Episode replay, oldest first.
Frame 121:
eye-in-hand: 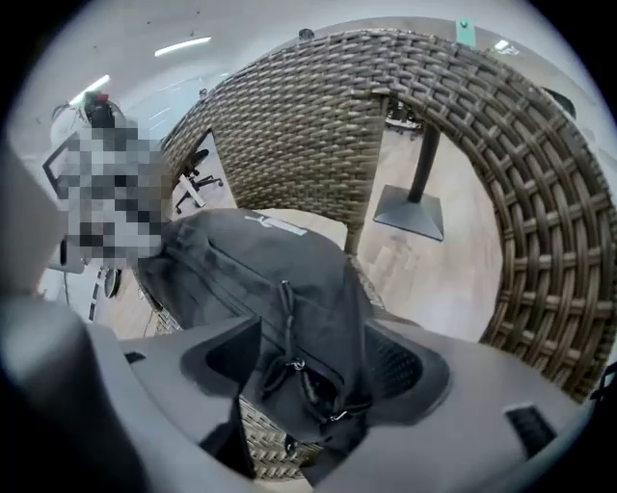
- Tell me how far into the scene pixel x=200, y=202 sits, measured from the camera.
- Its depth is about 51.0 inches.
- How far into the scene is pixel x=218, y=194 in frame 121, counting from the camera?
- Around 56.0 inches.
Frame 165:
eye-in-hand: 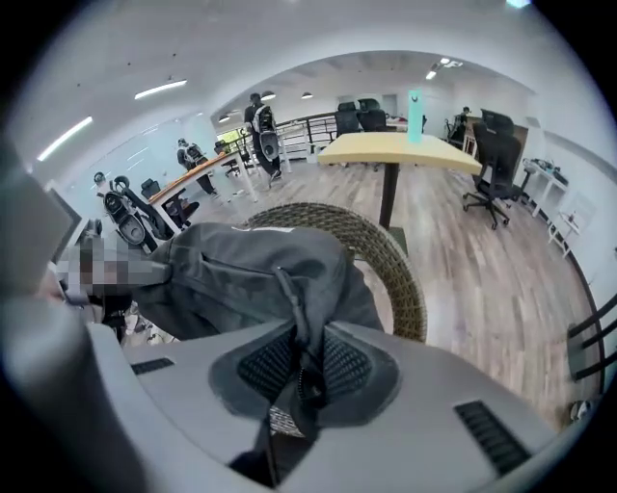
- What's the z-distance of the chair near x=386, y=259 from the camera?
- Somewhere near 10.2 inches.
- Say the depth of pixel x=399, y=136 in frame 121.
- Maybe 66.5 inches.
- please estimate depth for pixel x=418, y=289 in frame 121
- 20.9 inches.
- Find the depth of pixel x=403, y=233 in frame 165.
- Depth: 43.6 inches.
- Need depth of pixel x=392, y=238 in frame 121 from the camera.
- Its depth is about 27.4 inches.
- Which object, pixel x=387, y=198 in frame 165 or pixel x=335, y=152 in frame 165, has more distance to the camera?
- Pixel x=387, y=198 in frame 165 is the more distant one.
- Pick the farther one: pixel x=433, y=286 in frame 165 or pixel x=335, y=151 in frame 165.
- It would be pixel x=433, y=286 in frame 165.
